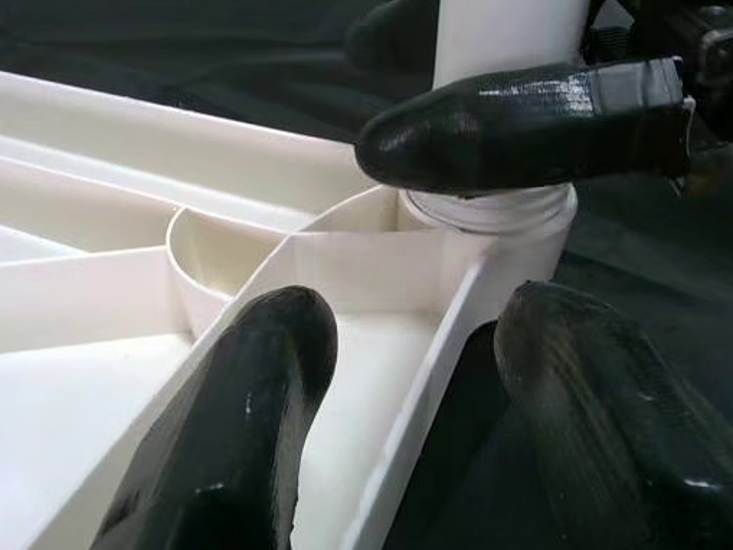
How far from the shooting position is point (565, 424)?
0.073 meters

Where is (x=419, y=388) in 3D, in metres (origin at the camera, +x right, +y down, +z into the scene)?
(0.009, 0.020, 0.104)

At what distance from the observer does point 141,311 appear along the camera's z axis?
152 mm

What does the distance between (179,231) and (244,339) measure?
8.5 centimetres

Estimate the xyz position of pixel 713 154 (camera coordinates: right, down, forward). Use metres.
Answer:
(0.072, -0.025, 0.121)

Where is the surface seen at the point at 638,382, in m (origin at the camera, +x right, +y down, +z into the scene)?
(0.030, 0.012, 0.065)

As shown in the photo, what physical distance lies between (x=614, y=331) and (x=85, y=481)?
0.081 m

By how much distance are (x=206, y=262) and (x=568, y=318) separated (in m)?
0.105

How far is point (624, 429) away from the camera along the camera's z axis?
0.062 meters

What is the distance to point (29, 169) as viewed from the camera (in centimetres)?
17.2

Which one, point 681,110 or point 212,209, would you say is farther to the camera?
point 212,209

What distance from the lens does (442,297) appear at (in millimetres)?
158

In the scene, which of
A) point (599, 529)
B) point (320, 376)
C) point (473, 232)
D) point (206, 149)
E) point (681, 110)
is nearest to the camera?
point (599, 529)

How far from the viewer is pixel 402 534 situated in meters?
0.119

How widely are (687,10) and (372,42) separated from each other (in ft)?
0.290

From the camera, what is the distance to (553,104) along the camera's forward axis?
112 mm

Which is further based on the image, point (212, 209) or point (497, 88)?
point (212, 209)

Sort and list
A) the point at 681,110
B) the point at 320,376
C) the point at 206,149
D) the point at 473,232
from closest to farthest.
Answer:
the point at 320,376
the point at 681,110
the point at 473,232
the point at 206,149

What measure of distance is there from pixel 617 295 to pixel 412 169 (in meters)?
0.089

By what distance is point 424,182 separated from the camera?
0.414 feet

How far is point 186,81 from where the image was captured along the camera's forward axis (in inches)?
10.71

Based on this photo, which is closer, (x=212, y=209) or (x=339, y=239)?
(x=339, y=239)

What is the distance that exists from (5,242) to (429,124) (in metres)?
0.132
